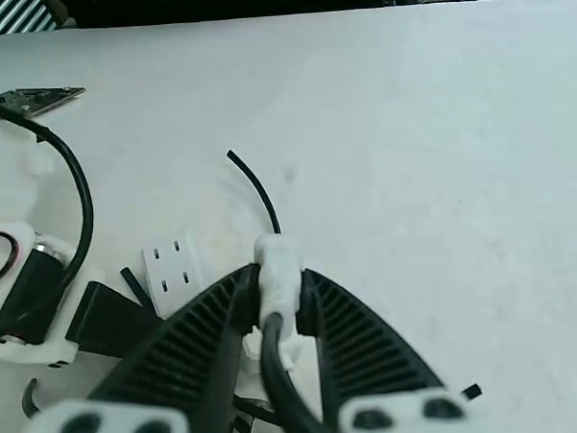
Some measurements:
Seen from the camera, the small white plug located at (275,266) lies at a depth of 125mm.
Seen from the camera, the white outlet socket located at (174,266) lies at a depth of 243mm.
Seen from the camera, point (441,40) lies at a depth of 350mm.
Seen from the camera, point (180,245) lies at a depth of 250mm.
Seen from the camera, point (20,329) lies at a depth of 159mm.
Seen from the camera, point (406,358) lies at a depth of 91mm.
